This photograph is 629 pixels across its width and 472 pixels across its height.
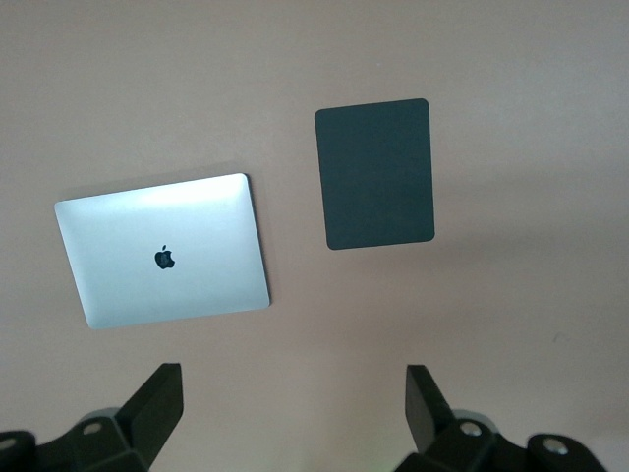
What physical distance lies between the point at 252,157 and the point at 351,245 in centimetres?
19.9

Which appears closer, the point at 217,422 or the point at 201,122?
the point at 201,122

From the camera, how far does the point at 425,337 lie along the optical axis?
616mm

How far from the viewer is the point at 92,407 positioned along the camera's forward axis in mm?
657

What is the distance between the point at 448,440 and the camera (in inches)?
3.99

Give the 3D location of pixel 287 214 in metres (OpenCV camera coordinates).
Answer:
(-0.046, -0.039, 0.581)

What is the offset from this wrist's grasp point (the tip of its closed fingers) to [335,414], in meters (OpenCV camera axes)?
(0.041, 0.235, 0.484)

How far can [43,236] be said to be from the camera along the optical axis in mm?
598

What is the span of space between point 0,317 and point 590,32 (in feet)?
3.27

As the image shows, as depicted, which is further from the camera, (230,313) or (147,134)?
(230,313)

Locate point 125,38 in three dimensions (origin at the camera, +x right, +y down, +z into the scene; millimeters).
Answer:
(-274, -287, 538)

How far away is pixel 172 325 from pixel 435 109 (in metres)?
0.53

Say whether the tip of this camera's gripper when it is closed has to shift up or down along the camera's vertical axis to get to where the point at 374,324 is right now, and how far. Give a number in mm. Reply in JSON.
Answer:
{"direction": "down", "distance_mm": 73}

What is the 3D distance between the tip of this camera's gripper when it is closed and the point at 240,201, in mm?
435

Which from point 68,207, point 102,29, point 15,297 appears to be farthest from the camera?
point 15,297

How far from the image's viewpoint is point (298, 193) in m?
0.57

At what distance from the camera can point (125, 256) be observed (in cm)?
59.2

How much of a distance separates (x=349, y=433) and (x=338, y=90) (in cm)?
55.8

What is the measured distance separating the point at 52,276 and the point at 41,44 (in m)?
0.35

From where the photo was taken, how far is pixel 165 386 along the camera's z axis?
5.30 inches

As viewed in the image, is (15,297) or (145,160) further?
(15,297)

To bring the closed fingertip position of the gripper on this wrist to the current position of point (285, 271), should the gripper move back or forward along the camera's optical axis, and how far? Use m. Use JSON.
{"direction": "forward", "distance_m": 0.435}

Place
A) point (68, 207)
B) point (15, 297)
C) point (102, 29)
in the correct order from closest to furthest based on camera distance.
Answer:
1. point (102, 29)
2. point (68, 207)
3. point (15, 297)

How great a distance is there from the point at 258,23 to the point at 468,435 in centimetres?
57.0

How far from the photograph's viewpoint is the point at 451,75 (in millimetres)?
536

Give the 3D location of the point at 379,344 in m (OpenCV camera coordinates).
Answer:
(0.101, 0.170, 0.620)

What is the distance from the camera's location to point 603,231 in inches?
22.62
